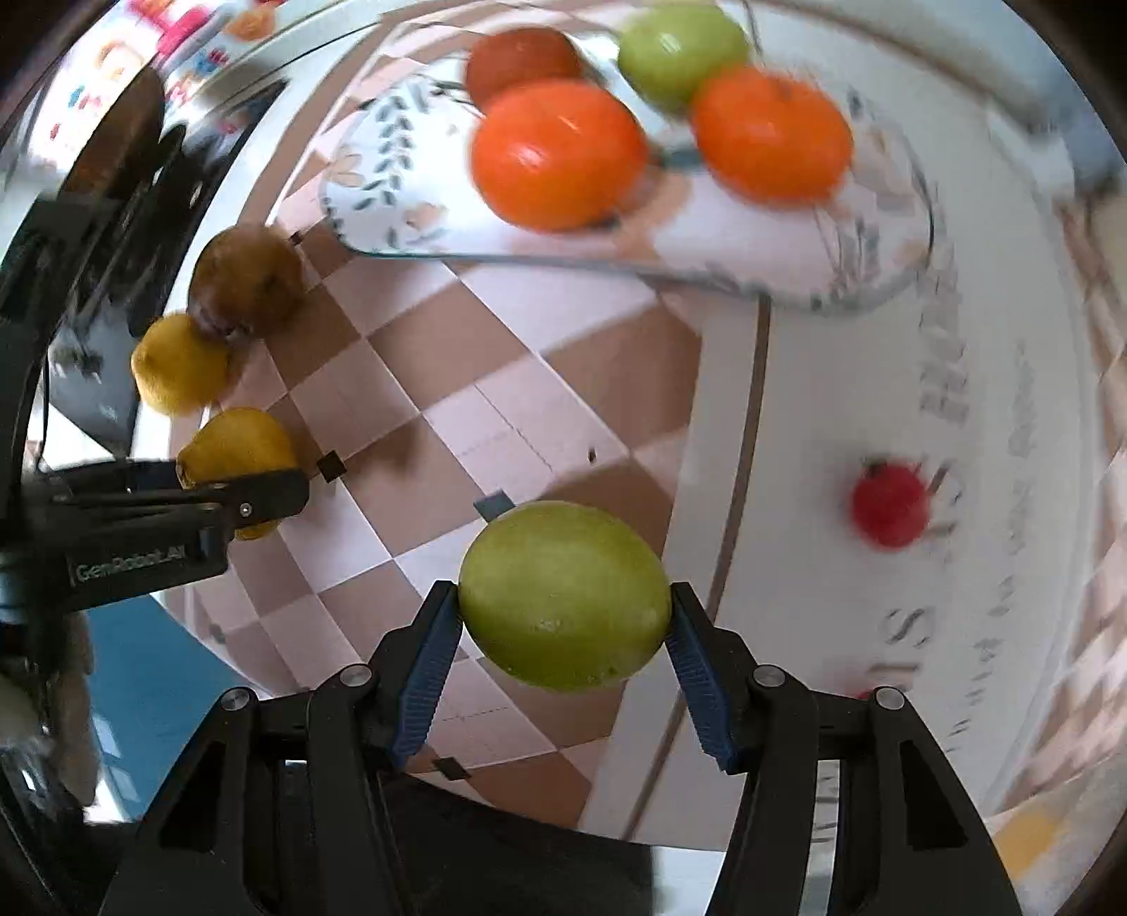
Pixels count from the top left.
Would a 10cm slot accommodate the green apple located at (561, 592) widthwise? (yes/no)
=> yes
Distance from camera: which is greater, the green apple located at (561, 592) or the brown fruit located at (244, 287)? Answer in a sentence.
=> In this photo, of the green apple located at (561, 592) and the brown fruit located at (244, 287), the more distant one is the brown fruit.
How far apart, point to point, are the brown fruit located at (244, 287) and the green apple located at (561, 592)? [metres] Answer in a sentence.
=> The distance from the brown fruit located at (244, 287) to the green apple located at (561, 592) is 0.177m.
